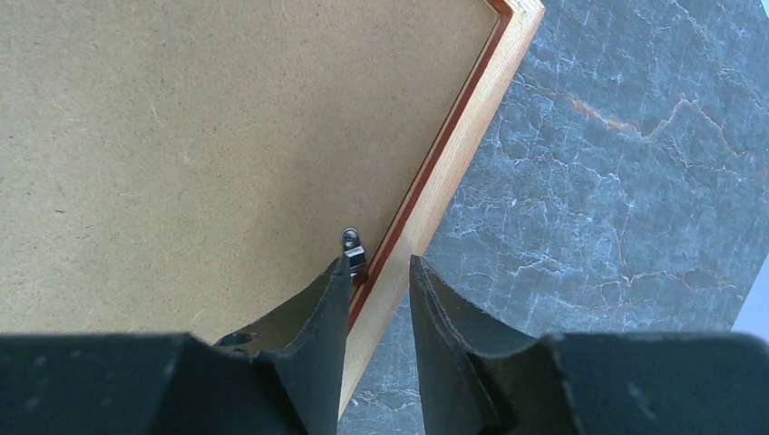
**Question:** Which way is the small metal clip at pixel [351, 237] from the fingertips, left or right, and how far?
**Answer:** 1.1 centimetres left

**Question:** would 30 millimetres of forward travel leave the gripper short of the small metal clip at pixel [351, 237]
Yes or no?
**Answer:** No

